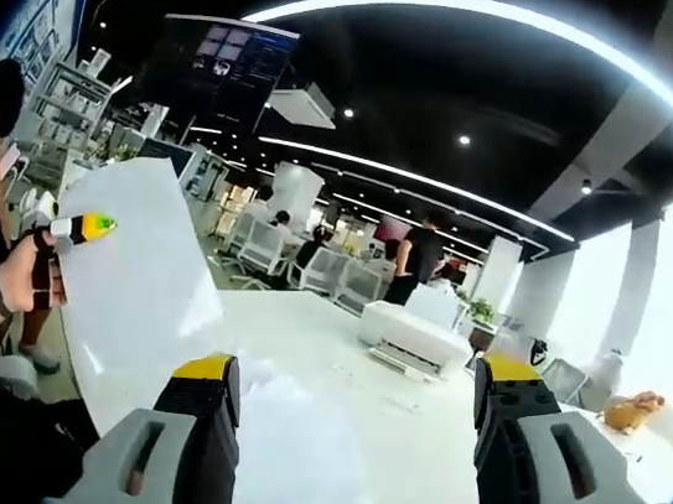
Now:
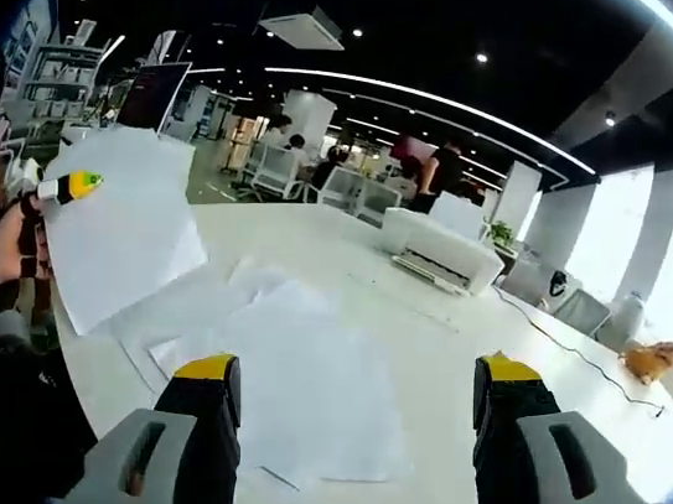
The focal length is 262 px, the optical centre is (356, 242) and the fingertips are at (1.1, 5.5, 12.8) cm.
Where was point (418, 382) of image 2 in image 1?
[386, 460]
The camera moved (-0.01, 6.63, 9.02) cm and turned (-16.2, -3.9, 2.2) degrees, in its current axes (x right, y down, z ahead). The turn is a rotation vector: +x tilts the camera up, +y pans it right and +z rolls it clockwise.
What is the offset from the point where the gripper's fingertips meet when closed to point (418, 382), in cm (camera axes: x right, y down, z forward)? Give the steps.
In image 1: (386, 460)
Lens distortion: too large to triangulate
Estimated depth ≈ 32.4 cm
Right of the camera ≈ 8.7 cm
Down from the camera ≈ 19.7 cm
Offset = (right, down, depth) - fingertips = (8.7, 19.7, 32.4) - (1.1, 5.5, 12.8) = (7.6, 14.2, 19.6) cm
Is that point where the fingertips would close? no
